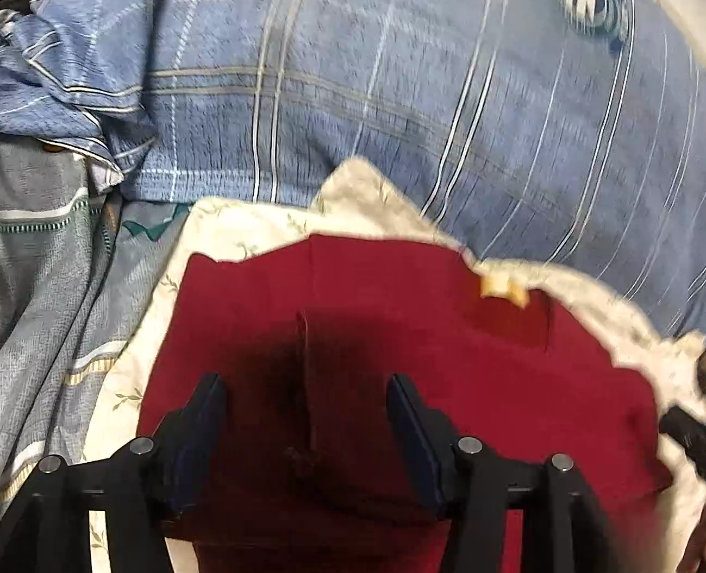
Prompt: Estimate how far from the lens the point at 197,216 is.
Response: 21.9 cm

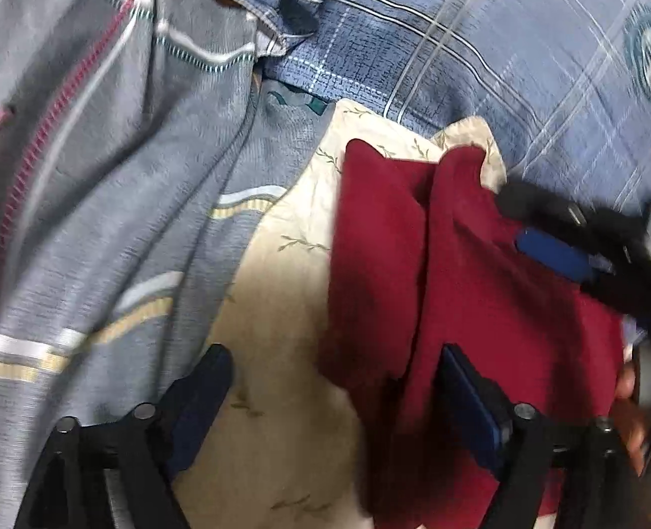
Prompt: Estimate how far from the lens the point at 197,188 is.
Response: 14.1 cm

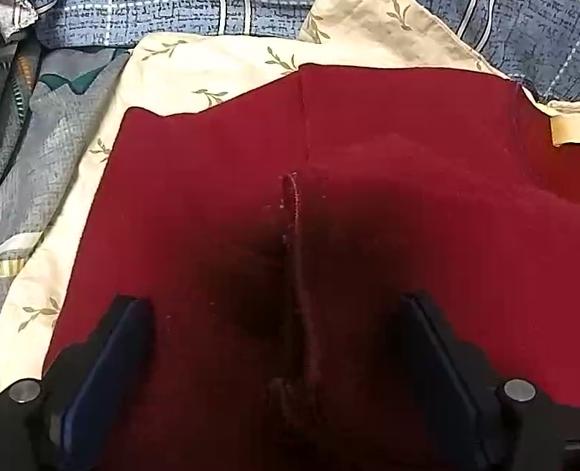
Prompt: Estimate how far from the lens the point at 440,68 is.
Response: 19.6 cm

